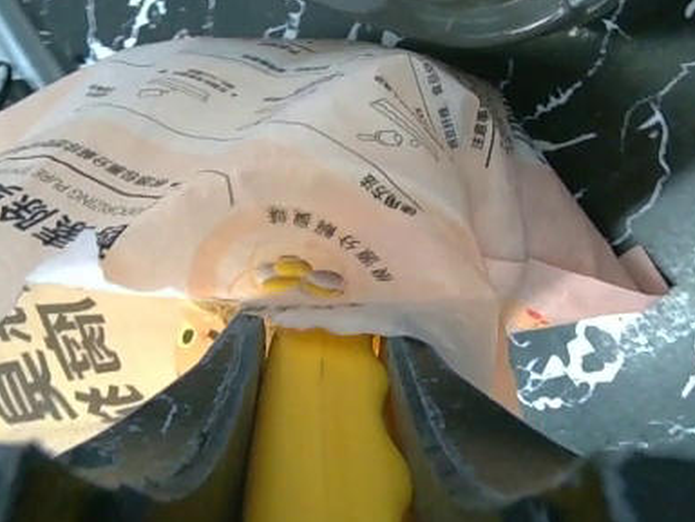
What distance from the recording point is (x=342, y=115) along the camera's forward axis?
194 millimetres

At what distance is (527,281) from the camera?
0.254 meters

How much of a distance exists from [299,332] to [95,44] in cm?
39.1

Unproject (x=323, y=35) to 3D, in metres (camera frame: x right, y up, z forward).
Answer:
(-0.012, 0.108, 0.336)

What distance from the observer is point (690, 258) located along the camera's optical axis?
0.856 feet

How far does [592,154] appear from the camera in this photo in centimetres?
27.2

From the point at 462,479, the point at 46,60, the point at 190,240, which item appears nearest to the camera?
the point at 462,479

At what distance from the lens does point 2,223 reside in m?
0.168

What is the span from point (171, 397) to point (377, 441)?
0.029 metres

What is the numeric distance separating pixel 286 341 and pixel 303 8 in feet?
0.834

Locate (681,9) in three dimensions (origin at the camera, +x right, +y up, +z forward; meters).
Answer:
(0.114, 0.086, 0.239)

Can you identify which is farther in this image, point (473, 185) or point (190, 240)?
point (473, 185)

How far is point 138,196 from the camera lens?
0.600 feet

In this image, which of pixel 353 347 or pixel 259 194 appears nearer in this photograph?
pixel 353 347

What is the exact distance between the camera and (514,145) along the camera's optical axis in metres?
0.256

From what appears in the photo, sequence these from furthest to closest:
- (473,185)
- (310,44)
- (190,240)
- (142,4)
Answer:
(142,4), (310,44), (473,185), (190,240)

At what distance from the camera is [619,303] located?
0.269 m

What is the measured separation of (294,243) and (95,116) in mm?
96

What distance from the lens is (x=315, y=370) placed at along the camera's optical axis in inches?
4.54

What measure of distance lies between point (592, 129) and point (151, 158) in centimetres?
16.6

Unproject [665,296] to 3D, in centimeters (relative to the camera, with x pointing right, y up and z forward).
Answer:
(12.1, -1.3, 27.1)

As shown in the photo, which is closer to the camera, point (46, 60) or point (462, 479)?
point (462, 479)

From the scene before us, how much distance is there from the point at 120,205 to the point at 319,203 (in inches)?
2.04
